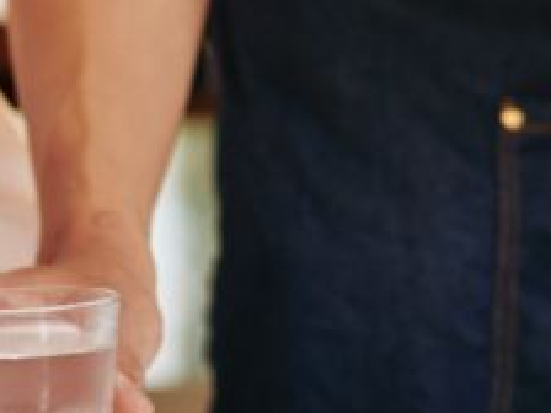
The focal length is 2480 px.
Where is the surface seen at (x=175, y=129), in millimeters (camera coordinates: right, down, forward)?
(-59, -46, 1475)

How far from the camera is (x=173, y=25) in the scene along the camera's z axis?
1466 millimetres

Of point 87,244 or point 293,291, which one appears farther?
point 293,291

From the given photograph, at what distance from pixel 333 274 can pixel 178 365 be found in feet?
7.12

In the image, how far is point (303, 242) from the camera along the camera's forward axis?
1.63m

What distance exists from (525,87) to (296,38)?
0.15m

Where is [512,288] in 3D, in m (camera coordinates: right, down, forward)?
(0.15, 0.05, 1.60)

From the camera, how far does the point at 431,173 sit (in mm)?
1604

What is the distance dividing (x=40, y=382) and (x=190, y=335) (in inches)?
106

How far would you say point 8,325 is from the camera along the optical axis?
106 centimetres

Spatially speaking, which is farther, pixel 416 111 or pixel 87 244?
pixel 416 111

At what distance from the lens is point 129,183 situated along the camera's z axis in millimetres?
1403

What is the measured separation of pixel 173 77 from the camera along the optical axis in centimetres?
146

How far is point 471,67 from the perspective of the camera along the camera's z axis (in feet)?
5.24

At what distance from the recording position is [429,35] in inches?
63.0

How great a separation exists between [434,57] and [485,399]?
0.74 feet

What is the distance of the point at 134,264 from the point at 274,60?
352mm

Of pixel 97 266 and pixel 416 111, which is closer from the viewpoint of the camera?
pixel 97 266

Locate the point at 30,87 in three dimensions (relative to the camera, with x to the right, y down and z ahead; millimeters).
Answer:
(-141, -69, 1454)

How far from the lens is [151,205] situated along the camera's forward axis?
4.69 feet

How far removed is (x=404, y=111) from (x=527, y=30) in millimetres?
96
